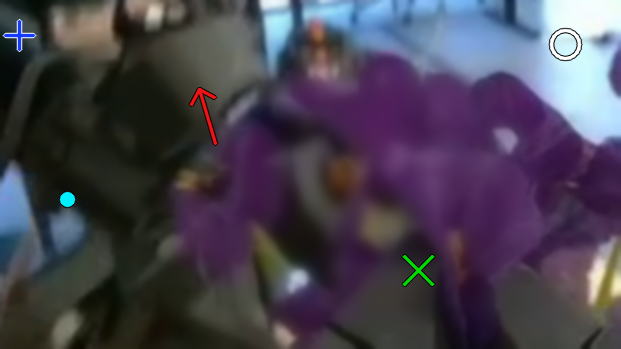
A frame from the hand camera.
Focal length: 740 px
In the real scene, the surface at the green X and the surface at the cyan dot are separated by 9.0in, point to point.
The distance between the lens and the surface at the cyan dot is 11.6in.
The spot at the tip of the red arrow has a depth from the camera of 10.6in.
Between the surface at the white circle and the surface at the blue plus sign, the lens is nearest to the surface at the blue plus sign.
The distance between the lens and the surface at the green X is 3.6in.
